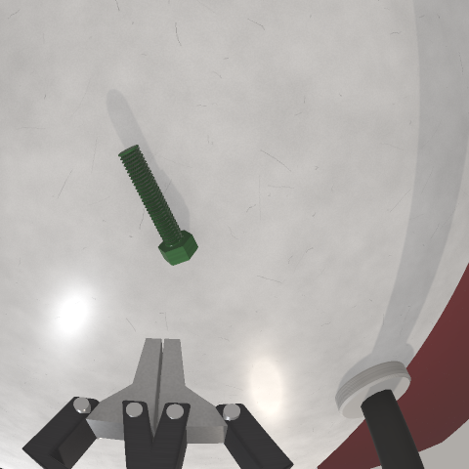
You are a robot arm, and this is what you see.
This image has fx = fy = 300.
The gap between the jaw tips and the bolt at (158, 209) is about 78 mm.
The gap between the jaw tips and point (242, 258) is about 100 mm.
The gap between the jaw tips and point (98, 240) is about 102 mm.
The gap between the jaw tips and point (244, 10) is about 156 mm.
